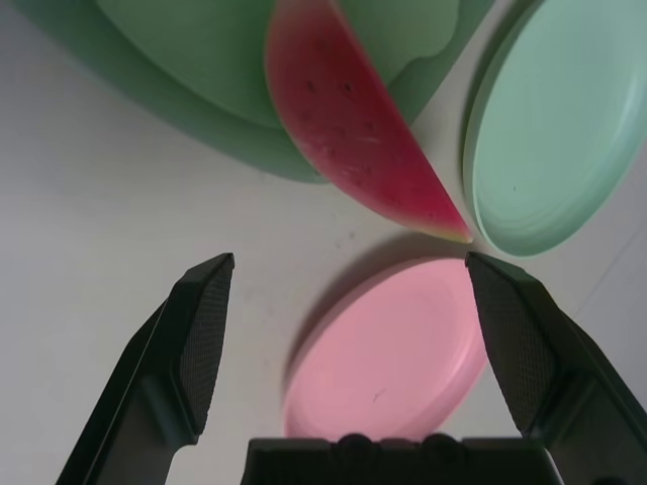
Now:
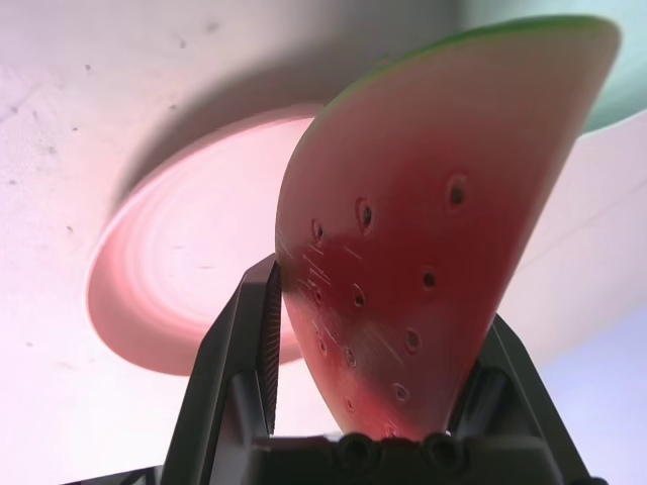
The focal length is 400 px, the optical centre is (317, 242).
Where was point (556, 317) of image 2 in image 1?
hidden
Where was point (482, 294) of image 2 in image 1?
on the gripper
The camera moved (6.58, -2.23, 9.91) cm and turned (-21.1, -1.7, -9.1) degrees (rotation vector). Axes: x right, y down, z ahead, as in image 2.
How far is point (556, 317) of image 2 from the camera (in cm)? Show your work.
Match in image 1: hidden, so can't triangulate
Depth ~ 41.9 cm
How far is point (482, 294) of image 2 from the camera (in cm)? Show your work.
Match in image 1: it moves with the camera, so can't triangulate
Depth ~ 6.6 cm
